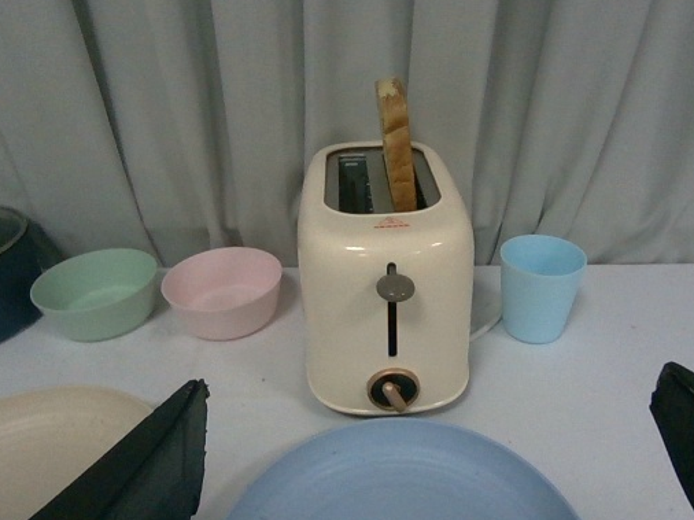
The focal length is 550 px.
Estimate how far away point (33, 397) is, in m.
0.421
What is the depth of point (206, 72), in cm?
48.8
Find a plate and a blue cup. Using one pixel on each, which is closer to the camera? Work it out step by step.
Plate: pixel (383, 500), depth ≈ 35.7 cm
Blue cup: pixel (525, 294), depth ≈ 46.7 cm
Depths: 35.7 < 46.7
Closer: plate
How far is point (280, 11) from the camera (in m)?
0.448
